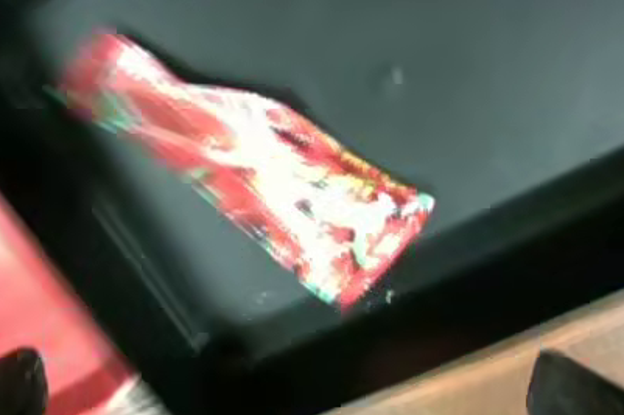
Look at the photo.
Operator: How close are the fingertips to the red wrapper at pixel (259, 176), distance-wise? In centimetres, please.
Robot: 10 cm.
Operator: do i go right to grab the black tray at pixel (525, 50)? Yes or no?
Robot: Yes.
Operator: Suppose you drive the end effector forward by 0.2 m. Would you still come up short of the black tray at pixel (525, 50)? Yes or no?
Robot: No.
